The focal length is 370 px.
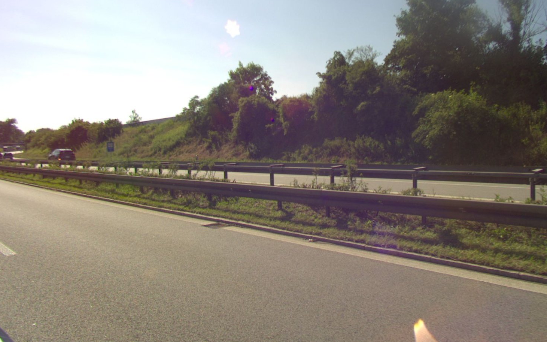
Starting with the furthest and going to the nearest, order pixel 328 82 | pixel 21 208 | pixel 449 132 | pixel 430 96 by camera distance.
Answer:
1. pixel 328 82
2. pixel 430 96
3. pixel 449 132
4. pixel 21 208

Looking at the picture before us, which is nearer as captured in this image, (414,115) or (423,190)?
(423,190)

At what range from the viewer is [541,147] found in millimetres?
19029

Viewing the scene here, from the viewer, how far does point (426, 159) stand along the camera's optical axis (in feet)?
74.7

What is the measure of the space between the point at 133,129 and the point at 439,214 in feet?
239

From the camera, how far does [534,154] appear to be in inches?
729

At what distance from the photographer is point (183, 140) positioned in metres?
47.9

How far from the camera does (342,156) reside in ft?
89.5

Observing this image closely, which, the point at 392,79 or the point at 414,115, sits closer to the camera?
the point at 414,115

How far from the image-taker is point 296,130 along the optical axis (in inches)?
1305

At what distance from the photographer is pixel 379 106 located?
84.2 ft

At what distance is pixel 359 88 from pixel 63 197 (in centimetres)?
2240

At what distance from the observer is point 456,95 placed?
84.9 feet

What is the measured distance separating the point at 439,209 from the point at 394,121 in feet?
70.3

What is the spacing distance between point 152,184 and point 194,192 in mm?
2328

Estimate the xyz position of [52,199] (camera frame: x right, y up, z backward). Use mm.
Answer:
(-8141, -1002, -14342)

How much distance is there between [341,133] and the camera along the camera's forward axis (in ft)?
97.2

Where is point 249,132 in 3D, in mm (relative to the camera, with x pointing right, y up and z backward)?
(-2307, 3778, -37049)

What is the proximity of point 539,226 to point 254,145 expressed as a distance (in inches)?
1215

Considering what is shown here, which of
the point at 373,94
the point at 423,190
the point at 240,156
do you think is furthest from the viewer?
the point at 240,156

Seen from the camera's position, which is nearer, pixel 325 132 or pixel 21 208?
pixel 21 208

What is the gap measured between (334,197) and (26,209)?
956 cm

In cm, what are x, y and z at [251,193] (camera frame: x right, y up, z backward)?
(-49, -50, -856)
